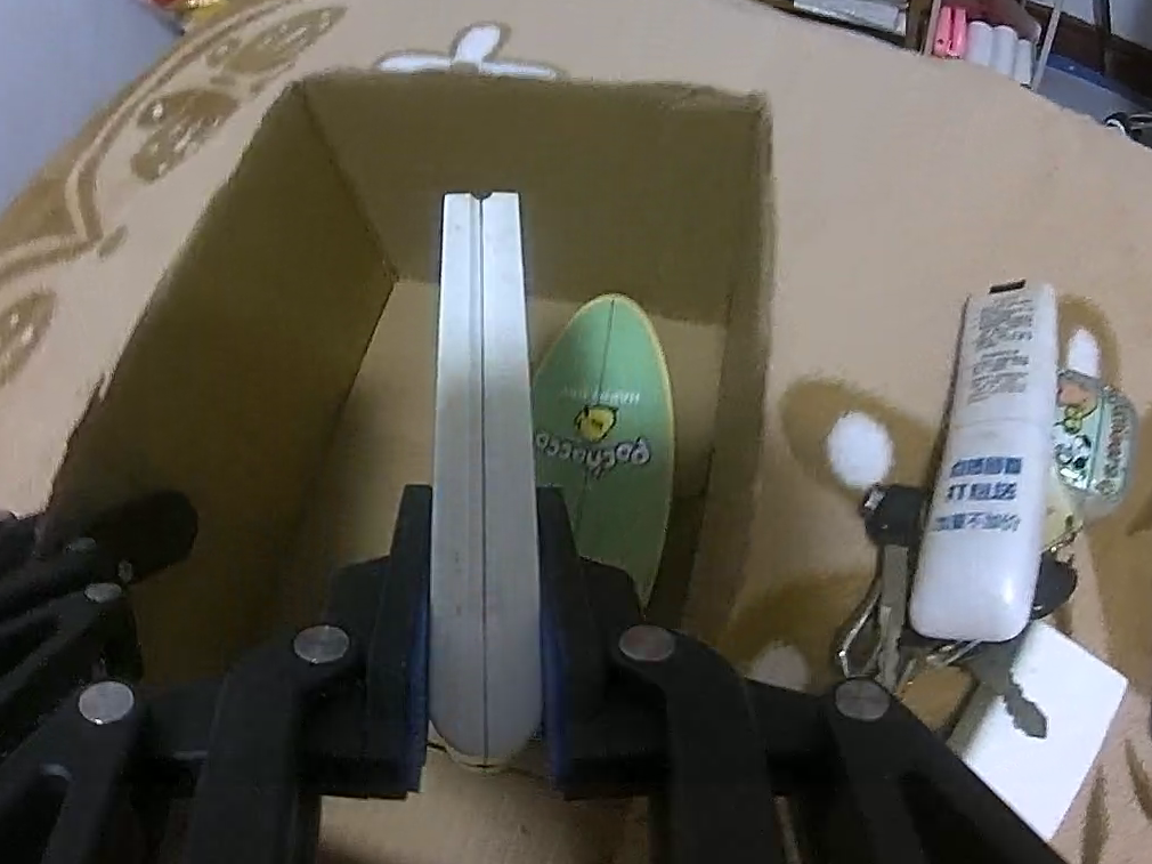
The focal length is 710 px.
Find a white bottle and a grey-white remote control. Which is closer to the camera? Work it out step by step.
White bottle: at (984, 473), depth ≈ 17.4 cm
Grey-white remote control: at (483, 438), depth ≈ 11.1 cm
Depths: 11.1 < 17.4
Closer: grey-white remote control
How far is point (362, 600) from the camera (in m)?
0.090
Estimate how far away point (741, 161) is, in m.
0.177
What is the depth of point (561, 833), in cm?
17.0
